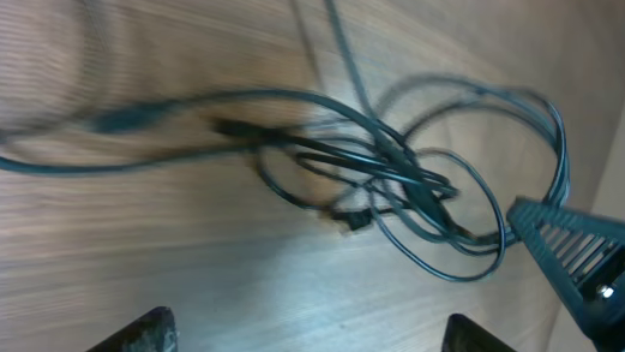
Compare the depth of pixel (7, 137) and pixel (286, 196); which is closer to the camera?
pixel (7, 137)
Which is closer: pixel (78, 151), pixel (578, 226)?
pixel (78, 151)
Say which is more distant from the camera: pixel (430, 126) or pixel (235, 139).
pixel (430, 126)
